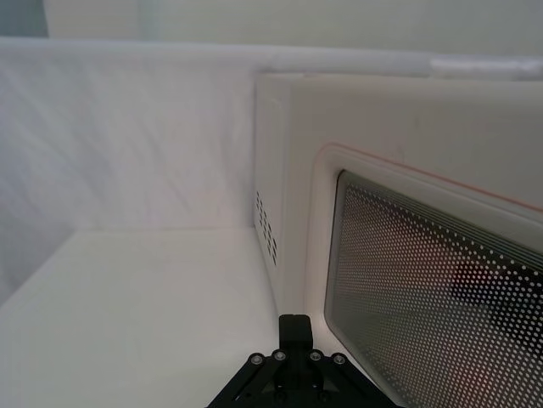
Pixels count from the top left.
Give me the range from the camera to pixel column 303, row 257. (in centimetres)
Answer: 27.2 centimetres
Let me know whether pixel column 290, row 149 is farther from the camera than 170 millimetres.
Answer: yes
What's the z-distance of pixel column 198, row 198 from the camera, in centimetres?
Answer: 55.8 centimetres
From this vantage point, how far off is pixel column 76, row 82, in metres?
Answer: 0.463 metres
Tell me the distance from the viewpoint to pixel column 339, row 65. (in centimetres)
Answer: 51.4 centimetres
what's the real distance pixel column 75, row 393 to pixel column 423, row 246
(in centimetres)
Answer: 29.3 centimetres
